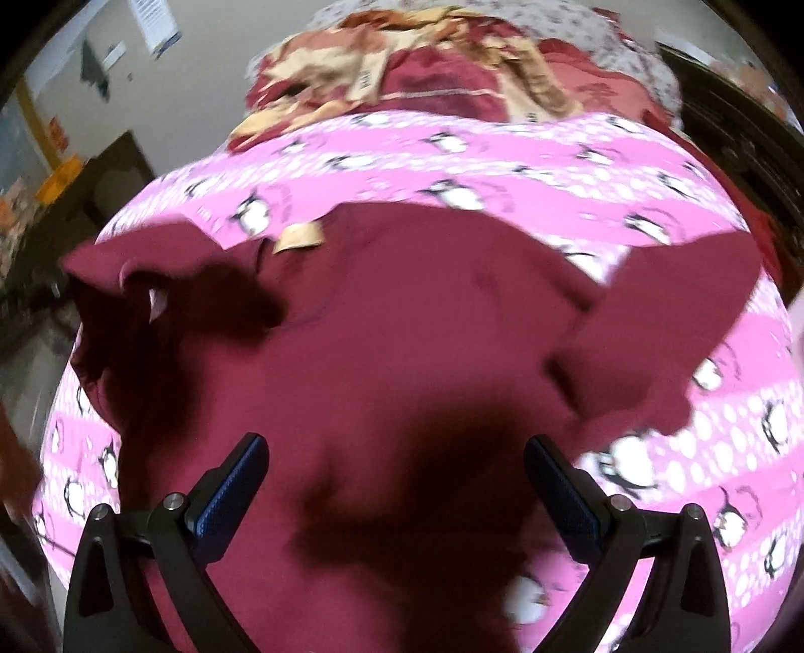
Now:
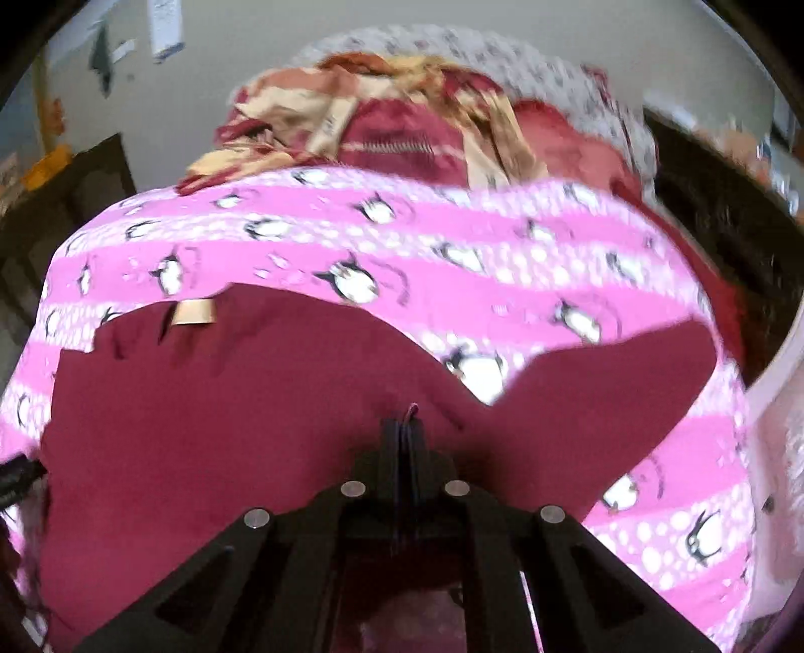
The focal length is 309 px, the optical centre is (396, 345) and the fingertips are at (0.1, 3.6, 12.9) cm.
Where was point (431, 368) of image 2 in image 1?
[555, 258]
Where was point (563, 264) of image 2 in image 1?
[624, 182]
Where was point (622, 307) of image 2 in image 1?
[681, 218]
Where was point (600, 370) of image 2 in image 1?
[681, 265]
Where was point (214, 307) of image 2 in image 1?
[321, 228]
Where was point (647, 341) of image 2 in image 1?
[712, 242]
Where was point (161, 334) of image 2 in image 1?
[256, 267]
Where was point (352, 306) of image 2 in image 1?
[469, 210]
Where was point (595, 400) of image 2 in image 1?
[680, 289]
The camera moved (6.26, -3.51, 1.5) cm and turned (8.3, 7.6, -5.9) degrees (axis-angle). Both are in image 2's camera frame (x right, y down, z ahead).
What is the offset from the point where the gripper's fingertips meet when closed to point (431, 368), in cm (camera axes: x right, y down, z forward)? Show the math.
Same point in image 1: (555, 258)
Lens distortion: too large to triangulate
Estimated depth ≈ 18.4 cm
Right of the camera = (x - centre x) * depth / focal length = (431 - 396) * 18.4 / 309 = 2.1 cm
Down from the camera = (y - centre y) * depth / focal length = (368 - 345) * 18.4 / 309 = 1.4 cm
Offset = (right, down, depth) - fingertips = (2.1, 1.4, 18.4) - (0.1, 3.6, 12.9) = (2.0, -2.2, 5.5) cm
Between the fingers? no
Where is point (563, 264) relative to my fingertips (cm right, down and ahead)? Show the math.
Same point in image 1: (624, 182)
Lens distortion: too large to triangulate
Estimated depth ≈ 27.5 cm
Right of the camera ≈ 17.0 cm
Down from the camera ≈ -8.3 cm
Offset = (right, down, depth) - fingertips = (17.0, -8.3, 27.5) - (0.1, 3.6, 12.9) = (16.9, -11.9, 14.6) cm
Between the fingers? no
